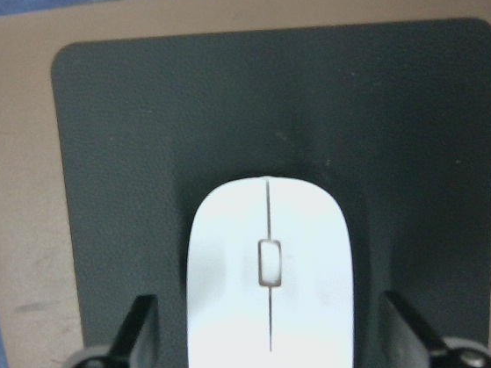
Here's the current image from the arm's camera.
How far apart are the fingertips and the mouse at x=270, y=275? About 1.0 in from the mouse at x=270, y=275.
